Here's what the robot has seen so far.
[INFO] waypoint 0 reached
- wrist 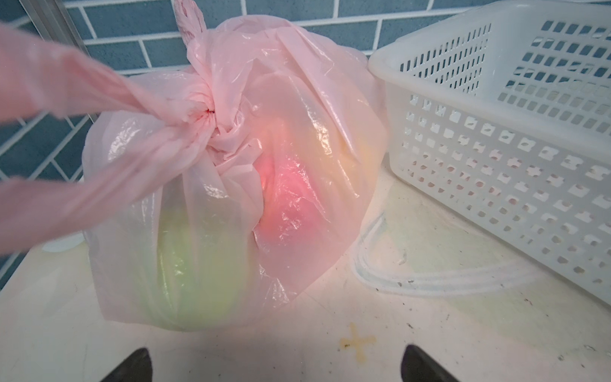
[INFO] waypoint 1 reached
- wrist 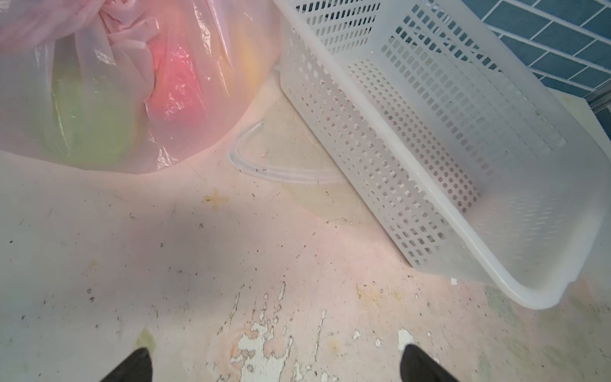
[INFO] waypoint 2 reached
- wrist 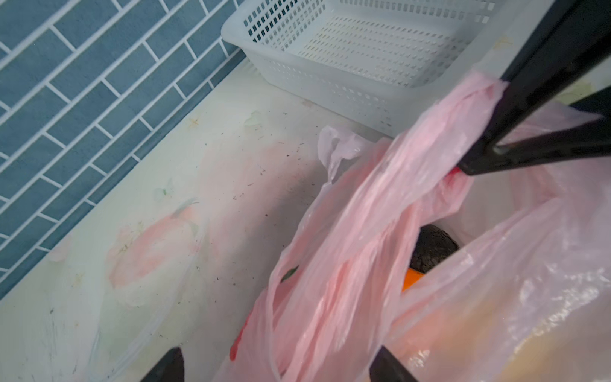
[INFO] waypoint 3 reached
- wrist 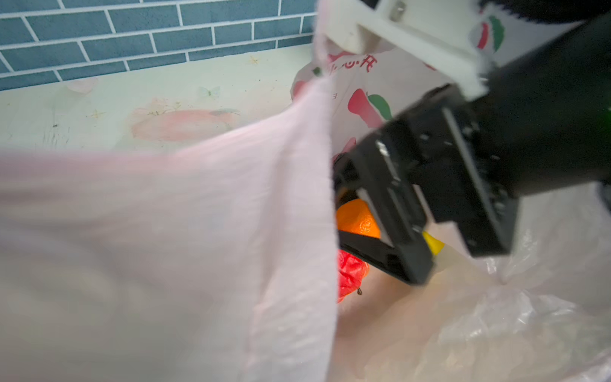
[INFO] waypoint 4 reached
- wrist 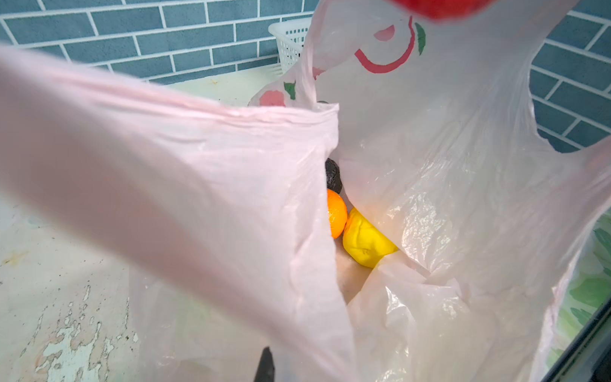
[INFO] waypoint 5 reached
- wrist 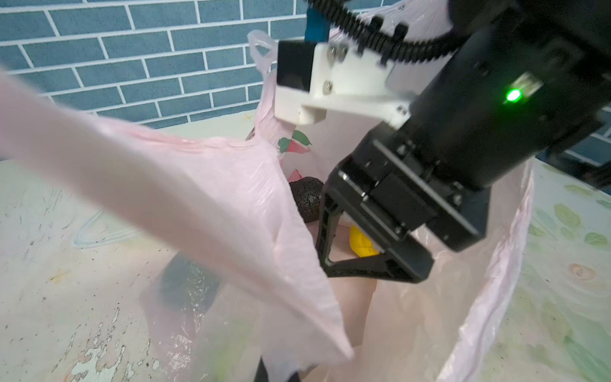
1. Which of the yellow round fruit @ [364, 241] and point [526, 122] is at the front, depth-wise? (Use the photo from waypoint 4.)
point [526, 122]
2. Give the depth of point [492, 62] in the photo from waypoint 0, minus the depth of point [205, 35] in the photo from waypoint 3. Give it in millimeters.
-207
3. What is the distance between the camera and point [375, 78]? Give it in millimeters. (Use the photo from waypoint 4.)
228
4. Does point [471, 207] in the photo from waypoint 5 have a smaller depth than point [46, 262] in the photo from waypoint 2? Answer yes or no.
yes
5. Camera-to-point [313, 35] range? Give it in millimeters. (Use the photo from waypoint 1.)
226
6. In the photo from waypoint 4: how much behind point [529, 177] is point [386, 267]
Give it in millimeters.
50
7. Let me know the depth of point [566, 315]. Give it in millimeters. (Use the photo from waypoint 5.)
318
